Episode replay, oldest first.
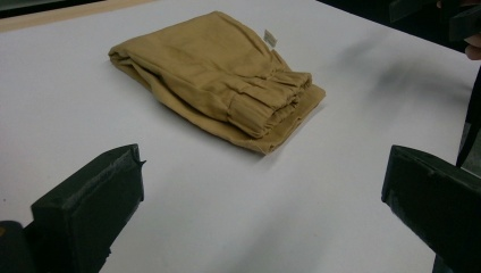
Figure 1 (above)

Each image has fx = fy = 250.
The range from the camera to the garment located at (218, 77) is 0.241m.
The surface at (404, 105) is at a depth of 0.313m.
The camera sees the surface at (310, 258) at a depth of 0.170m.
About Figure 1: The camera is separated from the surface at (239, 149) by 0.230m.
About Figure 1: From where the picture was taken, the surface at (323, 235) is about 0.182m away.
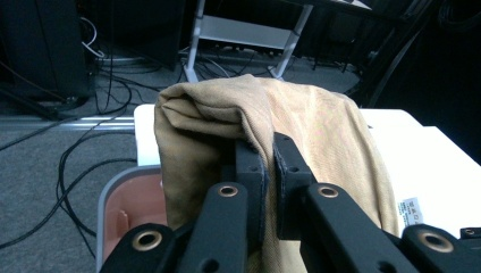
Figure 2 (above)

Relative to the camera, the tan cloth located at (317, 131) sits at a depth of 0.173m.
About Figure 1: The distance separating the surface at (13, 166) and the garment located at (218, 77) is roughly 0.182m.
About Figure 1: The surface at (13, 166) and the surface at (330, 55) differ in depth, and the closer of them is the surface at (13, 166).
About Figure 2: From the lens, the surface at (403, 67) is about 1.455m away.
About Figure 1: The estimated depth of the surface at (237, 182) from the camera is 0.205m.
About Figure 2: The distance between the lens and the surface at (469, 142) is 1.172m.
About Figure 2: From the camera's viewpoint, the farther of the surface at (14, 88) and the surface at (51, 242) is the surface at (14, 88).
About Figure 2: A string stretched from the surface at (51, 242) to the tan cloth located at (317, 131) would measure 1.030m.
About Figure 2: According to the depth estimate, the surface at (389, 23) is 1.380m from the camera.
